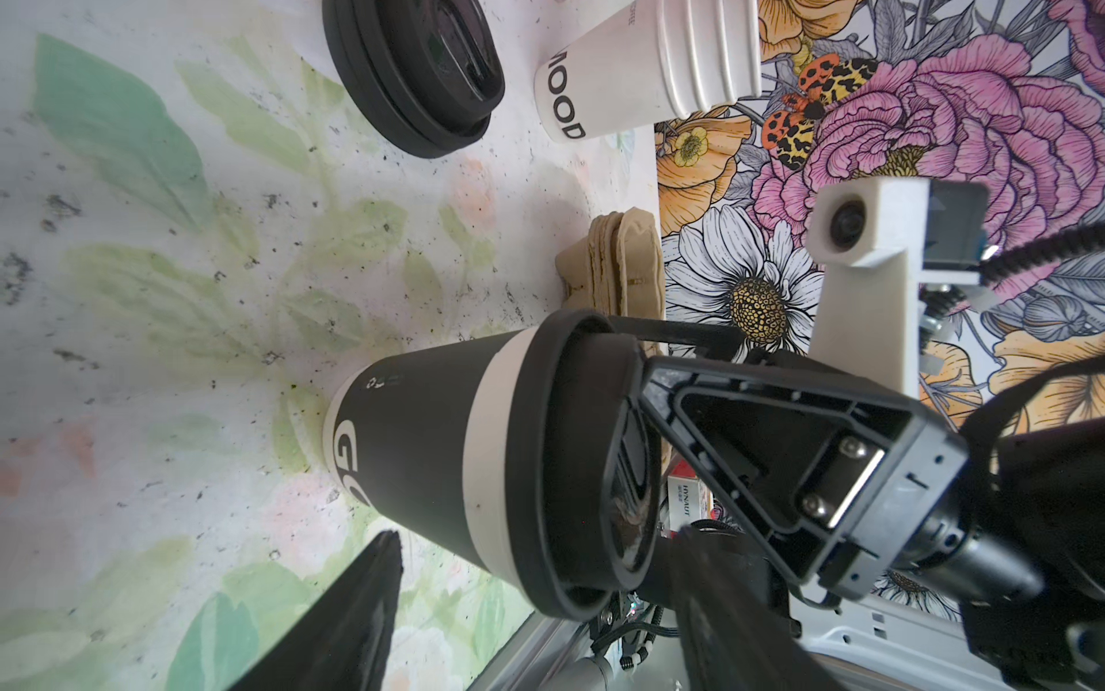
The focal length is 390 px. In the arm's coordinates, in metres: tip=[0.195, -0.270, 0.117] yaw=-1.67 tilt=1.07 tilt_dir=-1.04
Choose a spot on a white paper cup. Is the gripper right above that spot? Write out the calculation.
White paper cup: at (669, 59)
Where the gripper would land: (511, 544)
Offset right in the picture ~ 0.172 m
Offset up in the picture ~ 0.235 m
Picture right, in the arm's axes = (cos(yaw), sin(yaw)) = (cos(-1.67), sin(-1.67)) = (-0.099, -0.995)
Picture up, in the arm's axes = (-sin(yaw), cos(yaw)) = (0.995, -0.099)
Move = offset right * picture right + offset up * picture up = 0.172 * (-0.099, -0.995) + 0.235 * (0.995, -0.099) = (0.217, -0.194) m
Target = tip + move = (0.195, -0.270) + (0.217, -0.194) = (0.412, -0.464) m
Distance to move = sqrt(0.217**2 + (-0.194)**2) = 0.291 m
Lined up (within 0.02 m)? 0.291 >= 0.02, so no
